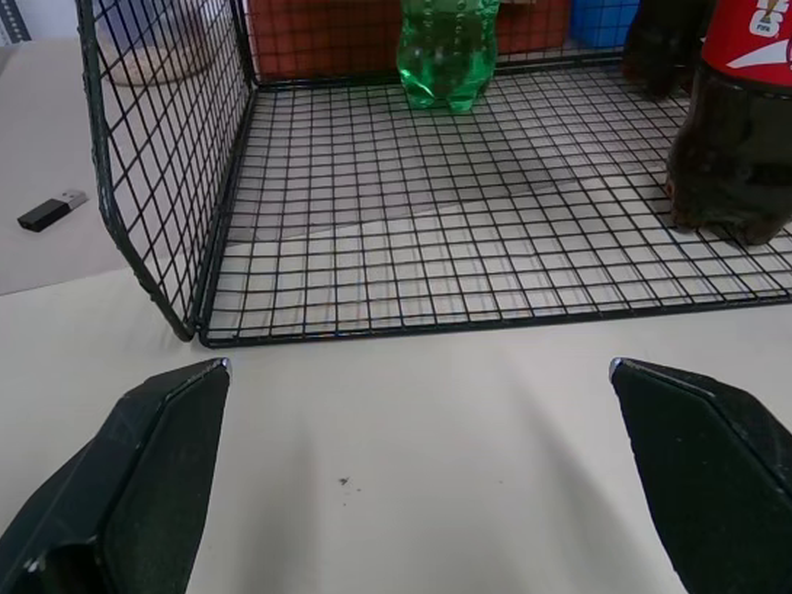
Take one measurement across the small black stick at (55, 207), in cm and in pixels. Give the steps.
Real size ≈ 3.6 cm
Edge pixels: (24, 227), (83, 191)
Size in pixels = √((83 - 24)² + (227 - 191)²) = 69 px
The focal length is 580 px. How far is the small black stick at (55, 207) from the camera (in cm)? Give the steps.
Distance from the camera = focal length × real size / size in pixels = 580 × 3.6 / 69 = 30.3 cm
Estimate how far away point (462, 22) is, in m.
0.31
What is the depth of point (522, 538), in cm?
16.3
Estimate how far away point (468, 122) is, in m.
0.36
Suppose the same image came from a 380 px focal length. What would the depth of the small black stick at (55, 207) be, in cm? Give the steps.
Distance from the camera = focal length × real size / size in pixels = 380 × 3.6 / 69 = 19.8 cm
